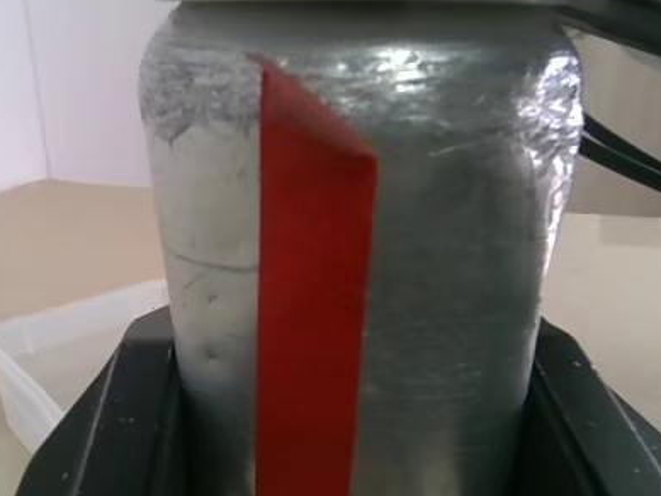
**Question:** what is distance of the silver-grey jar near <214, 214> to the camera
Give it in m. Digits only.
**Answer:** 0.061

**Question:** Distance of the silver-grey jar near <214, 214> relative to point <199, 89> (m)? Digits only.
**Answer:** 0.011

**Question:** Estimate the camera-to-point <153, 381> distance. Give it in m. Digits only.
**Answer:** 0.070

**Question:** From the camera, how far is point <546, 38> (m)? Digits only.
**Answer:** 0.063

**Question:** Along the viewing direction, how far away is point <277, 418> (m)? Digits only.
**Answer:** 0.064

